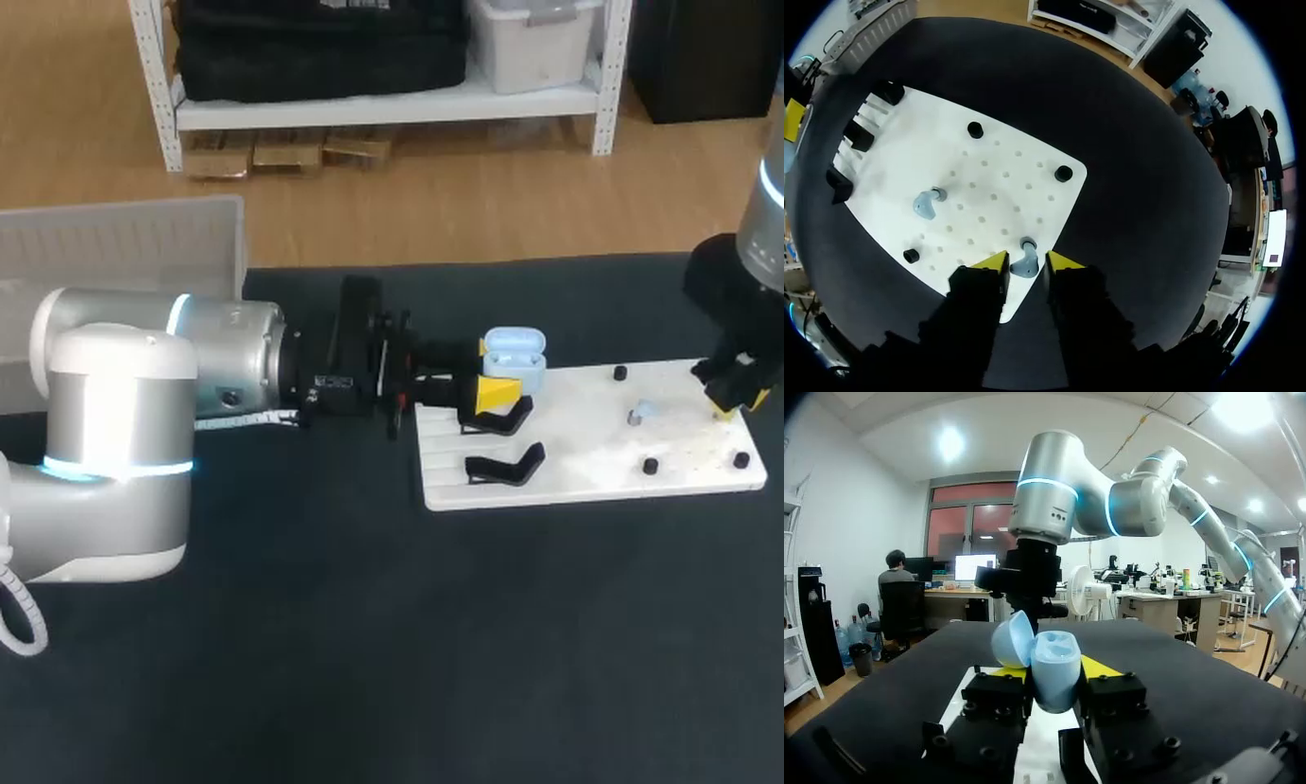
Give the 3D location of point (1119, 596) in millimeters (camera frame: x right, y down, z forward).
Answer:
(651, 73, 1665)

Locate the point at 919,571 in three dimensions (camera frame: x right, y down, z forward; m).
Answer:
(-1.686, -0.208, 2.287)

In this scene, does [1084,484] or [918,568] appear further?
[918,568]

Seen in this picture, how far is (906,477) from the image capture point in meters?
2.237

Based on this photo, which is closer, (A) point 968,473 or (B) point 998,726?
(B) point 998,726

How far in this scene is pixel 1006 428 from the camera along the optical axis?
1626mm

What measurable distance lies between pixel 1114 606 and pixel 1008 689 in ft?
7.531

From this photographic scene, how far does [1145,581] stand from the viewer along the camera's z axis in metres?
2.294

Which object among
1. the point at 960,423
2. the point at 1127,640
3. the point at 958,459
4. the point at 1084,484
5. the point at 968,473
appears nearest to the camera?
the point at 1084,484

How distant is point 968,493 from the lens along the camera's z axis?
2.792 m

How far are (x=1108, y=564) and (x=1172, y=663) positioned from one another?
258.5cm

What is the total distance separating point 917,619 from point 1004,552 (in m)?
1.723

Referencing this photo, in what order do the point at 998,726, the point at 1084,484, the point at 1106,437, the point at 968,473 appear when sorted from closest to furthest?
the point at 998,726 → the point at 1084,484 → the point at 1106,437 → the point at 968,473

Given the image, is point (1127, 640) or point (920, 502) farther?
point (920, 502)

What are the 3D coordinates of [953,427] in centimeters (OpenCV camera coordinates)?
(-102.4, -171.5, 145.7)

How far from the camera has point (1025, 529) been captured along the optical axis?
260 millimetres

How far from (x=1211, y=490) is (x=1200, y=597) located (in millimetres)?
2460

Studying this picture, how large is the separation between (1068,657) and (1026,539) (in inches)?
8.10

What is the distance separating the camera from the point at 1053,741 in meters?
0.154

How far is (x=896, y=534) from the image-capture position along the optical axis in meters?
2.257

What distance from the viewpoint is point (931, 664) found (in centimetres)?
31.9

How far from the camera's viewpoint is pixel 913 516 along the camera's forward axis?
2.608 m

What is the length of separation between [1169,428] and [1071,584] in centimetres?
199.9
